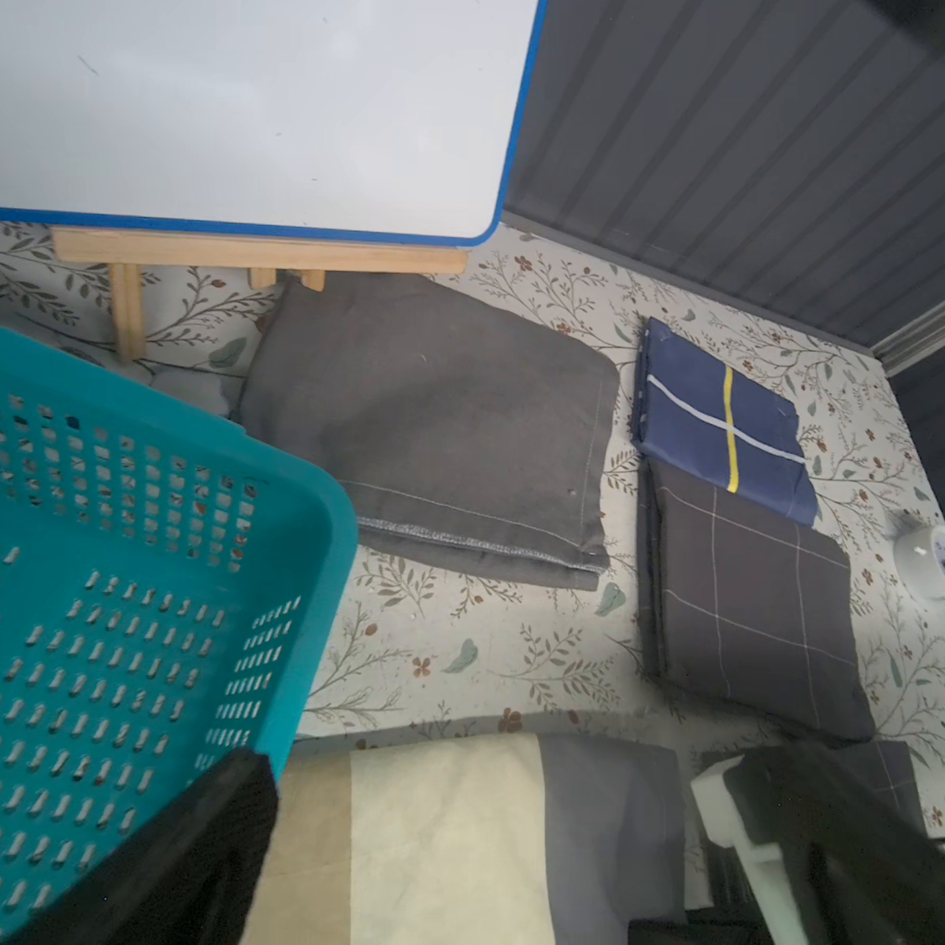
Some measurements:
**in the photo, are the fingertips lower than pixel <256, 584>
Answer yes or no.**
Yes.

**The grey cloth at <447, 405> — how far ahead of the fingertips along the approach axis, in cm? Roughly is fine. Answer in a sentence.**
In the pointing direction, the distance still to close between the jaws and the grey cloth at <447, 405> is 28 cm.

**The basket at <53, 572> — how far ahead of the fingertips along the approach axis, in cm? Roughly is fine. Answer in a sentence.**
In the pointing direction, the distance still to close between the jaws and the basket at <53, 572> is 16 cm.

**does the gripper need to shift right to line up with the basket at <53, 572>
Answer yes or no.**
No

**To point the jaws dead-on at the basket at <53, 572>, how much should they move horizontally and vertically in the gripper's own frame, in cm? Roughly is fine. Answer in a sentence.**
The sideways and vertical offset from the gripper's axis to the basket at <53, 572> is 24 cm left and 8 cm down.

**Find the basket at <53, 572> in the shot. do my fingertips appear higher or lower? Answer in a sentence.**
The fingertips are lower in the shot.

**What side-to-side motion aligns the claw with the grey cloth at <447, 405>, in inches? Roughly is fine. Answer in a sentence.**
The side-to-side move that centers the gripper on the grey cloth at <447, 405> is 2 in left.

